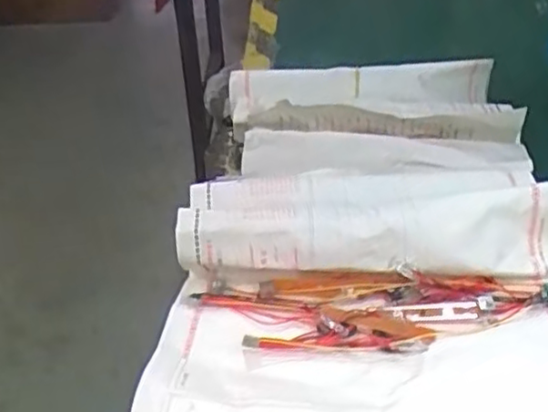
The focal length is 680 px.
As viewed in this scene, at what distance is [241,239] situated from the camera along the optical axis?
0.512 meters

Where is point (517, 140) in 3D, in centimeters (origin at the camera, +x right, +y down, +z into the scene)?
(23.0, -6.2, 63.4)

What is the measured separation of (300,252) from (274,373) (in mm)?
104

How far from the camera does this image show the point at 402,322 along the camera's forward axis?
1.523 feet

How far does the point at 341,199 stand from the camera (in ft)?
1.690

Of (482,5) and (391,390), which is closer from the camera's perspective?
(391,390)

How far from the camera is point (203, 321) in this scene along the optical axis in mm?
471

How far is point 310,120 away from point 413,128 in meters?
0.105

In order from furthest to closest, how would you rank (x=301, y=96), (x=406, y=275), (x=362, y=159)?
(x=301, y=96) > (x=362, y=159) > (x=406, y=275)

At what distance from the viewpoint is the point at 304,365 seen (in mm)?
441

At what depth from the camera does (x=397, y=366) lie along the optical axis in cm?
43.2

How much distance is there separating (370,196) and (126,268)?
1666 mm

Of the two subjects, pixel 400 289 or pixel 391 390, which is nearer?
pixel 391 390

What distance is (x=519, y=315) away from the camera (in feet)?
1.520

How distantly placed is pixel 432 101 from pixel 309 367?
0.378 meters

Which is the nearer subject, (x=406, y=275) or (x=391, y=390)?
(x=391, y=390)

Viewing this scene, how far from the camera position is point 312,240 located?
0.506 m

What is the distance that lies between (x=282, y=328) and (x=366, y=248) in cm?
8.7

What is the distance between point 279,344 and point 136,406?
0.345 feet

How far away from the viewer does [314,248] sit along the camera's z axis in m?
0.505

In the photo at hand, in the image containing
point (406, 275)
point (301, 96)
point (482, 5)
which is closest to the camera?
point (406, 275)

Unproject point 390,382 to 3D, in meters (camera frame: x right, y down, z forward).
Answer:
(0.073, 0.110, 0.418)

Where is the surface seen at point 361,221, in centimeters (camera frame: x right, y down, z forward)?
(6.5, 1.2, 49.7)
